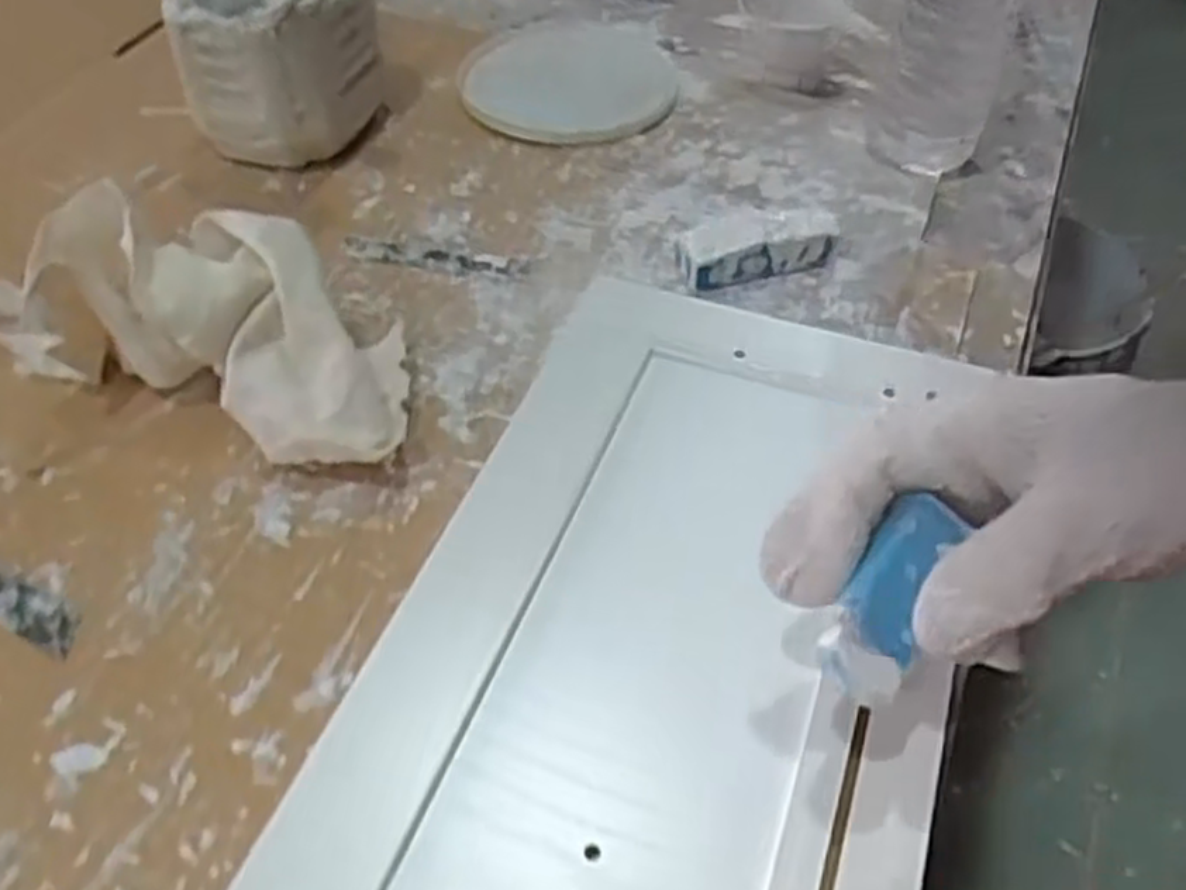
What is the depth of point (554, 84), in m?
0.620
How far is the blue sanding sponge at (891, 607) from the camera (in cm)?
29.7
